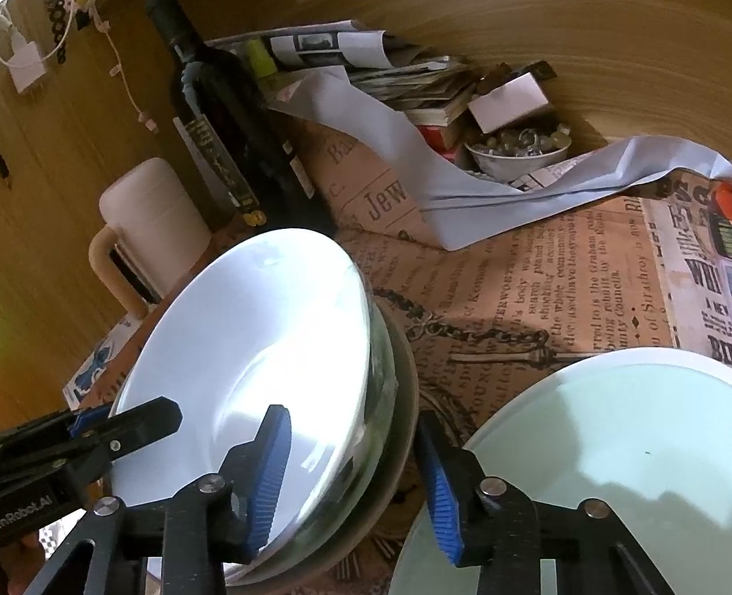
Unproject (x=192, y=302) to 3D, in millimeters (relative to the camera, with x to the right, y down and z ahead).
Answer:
(-86, 1, 163)

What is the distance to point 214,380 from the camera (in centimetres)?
17.0

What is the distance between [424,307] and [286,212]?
0.157 metres

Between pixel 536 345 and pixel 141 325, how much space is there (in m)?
0.318

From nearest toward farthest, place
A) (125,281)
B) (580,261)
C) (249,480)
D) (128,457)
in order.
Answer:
(249,480)
(128,457)
(580,261)
(125,281)

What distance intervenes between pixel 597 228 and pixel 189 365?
0.294m

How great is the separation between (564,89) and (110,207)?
0.443 meters

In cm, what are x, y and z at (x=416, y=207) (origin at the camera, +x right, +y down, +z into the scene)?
(4.0, -7.1, 27.6)

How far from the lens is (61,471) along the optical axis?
3.43 inches

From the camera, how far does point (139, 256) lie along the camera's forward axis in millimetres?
281

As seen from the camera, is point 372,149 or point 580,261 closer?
point 580,261

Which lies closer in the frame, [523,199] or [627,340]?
[627,340]

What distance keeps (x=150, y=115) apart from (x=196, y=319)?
10.94 inches

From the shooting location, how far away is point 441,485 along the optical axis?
0.081 meters

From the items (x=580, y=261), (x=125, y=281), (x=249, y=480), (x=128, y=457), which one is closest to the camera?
(x=249, y=480)

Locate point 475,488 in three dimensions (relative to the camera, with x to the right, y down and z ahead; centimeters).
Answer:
(2.7, 4.5, 7.4)

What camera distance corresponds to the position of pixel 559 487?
0.377 feet

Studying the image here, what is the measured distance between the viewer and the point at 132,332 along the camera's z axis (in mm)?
285

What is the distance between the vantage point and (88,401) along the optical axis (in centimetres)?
23.7

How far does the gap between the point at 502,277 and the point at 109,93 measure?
1.304ft

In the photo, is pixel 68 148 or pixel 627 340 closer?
pixel 627 340

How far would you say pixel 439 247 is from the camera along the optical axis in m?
0.266

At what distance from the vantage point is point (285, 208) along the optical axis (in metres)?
0.304
